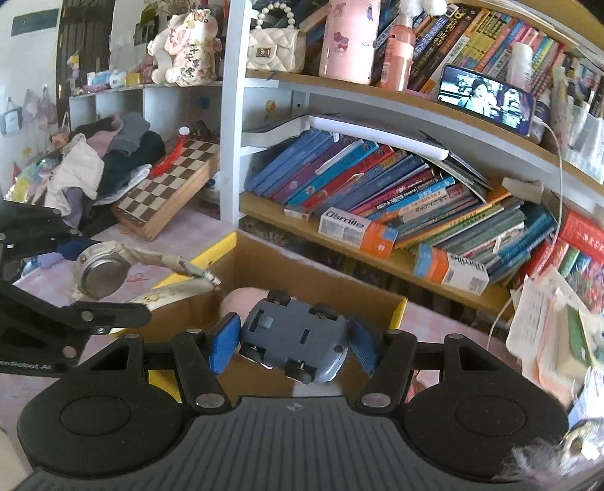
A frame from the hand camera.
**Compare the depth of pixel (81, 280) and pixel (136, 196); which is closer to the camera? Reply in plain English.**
The closer one is pixel (81, 280).

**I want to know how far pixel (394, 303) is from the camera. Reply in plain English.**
Its depth is about 300 mm.

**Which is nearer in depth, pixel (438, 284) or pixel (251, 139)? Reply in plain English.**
That would be pixel (438, 284).

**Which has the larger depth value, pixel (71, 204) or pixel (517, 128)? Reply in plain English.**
Pixel (71, 204) is more distant.

